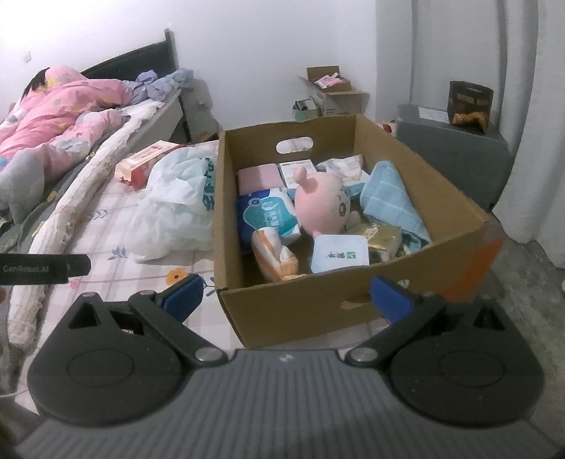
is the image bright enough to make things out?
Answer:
Yes, the room is evenly lit and most objects are clear.
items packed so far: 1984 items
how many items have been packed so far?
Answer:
1984 items
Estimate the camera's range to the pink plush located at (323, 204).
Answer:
Approximately 353 mm
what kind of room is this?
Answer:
a bedroom
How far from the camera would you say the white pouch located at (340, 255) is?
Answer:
Approximately 292 mm
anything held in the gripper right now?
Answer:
no, it looks empty
